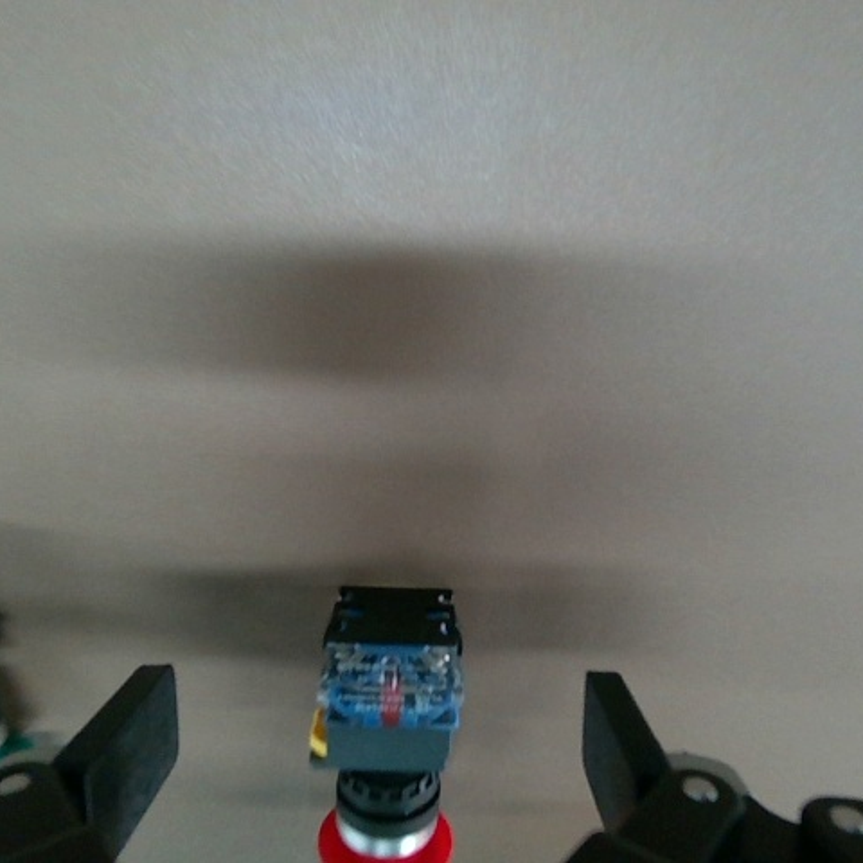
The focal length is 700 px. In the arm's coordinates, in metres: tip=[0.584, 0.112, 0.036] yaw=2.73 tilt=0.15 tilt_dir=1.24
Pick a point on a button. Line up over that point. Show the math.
Button: at (389, 691)
Spot straight below the gripper: (388, 663)
Error right in the image: about 0.000 m
Error up in the image: about -0.007 m
Image right, in the arm's axes = (cos(yaw), sin(yaw)) = (cos(2.73), sin(2.73)) = (-0.916, 0.400)
Image up, in the arm's axes = (-sin(yaw), cos(yaw)) = (-0.400, -0.916)
Move = error right * image right + error up * image up = 0.000 * (-0.916, 0.400) + (-0.007) * (-0.400, -0.916) = (0.003, 0.006) m
New position = tip + move = (0.584, 0.112) + (0.003, 0.006) = (0.587, 0.118) m
Length of the move = sqrt(0.003^2 + 0.006^2) = 0.007 m
Lined up before the move (within 0.02 m)? 0.007 < 0.02, so yes
